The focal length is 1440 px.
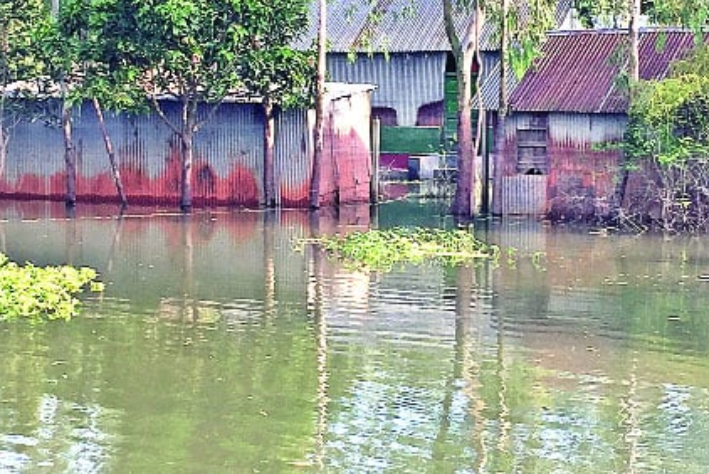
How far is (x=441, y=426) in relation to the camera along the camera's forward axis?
456 inches

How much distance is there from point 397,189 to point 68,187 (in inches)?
340

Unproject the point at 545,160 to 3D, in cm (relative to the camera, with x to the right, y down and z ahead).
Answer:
(388, -156, 2930)

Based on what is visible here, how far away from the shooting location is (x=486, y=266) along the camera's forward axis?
21.6 metres

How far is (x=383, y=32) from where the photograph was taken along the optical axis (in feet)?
139

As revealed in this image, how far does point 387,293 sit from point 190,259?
4.57m

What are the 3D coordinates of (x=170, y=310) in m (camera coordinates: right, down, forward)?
(-2.19, 0.87, 17.29)

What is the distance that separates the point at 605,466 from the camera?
10448 mm

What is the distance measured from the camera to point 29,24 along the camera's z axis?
31.3 metres

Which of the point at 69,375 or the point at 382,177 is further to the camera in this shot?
the point at 382,177

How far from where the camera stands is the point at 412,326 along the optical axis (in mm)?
16175

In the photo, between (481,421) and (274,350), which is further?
(274,350)

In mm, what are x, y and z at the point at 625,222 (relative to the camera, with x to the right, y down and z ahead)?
(5209, -274, 27609)

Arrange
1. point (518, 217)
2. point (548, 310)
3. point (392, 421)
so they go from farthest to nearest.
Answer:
point (518, 217) > point (548, 310) > point (392, 421)

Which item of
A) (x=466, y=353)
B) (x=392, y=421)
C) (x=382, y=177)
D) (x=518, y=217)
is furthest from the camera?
(x=382, y=177)

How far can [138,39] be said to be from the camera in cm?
2932

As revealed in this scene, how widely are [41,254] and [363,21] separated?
69.7ft

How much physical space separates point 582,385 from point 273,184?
1863 cm

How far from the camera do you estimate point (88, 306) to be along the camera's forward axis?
17.4 meters

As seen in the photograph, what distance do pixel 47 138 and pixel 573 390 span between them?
72.7 ft

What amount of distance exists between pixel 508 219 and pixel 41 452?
1918 centimetres

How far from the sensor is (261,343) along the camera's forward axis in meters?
15.1

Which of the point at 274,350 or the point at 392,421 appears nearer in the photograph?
the point at 392,421
